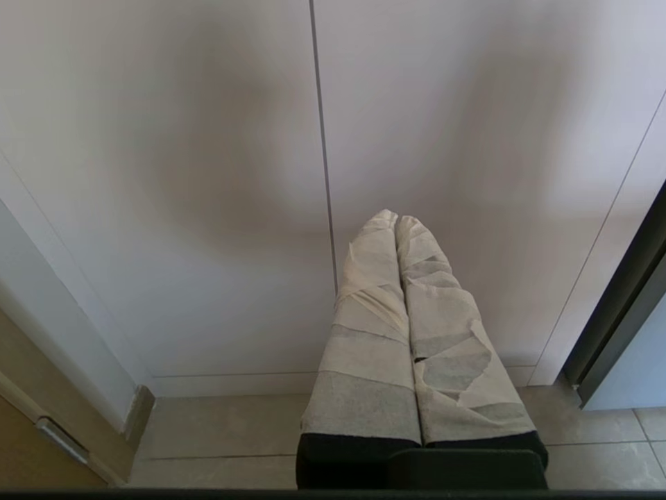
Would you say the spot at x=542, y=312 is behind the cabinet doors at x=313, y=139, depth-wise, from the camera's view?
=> yes
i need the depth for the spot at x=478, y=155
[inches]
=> 25.2 inches
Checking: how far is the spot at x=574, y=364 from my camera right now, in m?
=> 1.051 meters
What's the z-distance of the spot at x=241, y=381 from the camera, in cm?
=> 108.1 centimeters
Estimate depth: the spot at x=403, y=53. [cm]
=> 54.3 centimeters
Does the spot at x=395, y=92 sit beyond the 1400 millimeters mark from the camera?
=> no
